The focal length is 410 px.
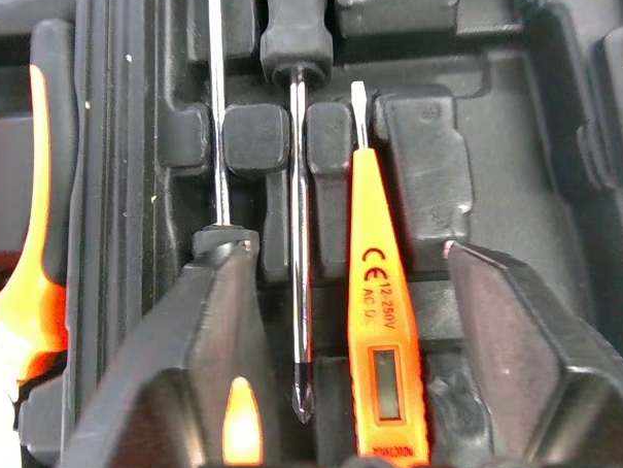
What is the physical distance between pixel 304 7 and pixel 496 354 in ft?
0.352

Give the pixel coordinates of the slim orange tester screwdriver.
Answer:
[383,336]

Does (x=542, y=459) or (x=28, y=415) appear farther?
(x=28, y=415)

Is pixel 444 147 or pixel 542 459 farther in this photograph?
pixel 444 147

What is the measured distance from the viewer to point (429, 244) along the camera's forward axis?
105mm

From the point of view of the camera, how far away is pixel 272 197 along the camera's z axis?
115 millimetres

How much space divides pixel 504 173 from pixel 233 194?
0.081 metres

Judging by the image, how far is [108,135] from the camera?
0.113m

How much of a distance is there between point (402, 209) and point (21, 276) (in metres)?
0.103

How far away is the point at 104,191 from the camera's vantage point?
11.0 cm

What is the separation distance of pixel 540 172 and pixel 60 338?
14.4cm

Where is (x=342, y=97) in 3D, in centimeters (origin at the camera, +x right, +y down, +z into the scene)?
(1.0, -4.3, 12.9)

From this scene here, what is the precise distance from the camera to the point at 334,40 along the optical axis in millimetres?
123

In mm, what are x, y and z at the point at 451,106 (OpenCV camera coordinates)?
(38, -34, 109)

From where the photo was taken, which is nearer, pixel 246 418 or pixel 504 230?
pixel 246 418

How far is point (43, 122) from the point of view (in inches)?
4.53

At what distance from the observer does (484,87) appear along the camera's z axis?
4.99 inches

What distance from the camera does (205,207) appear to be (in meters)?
0.121
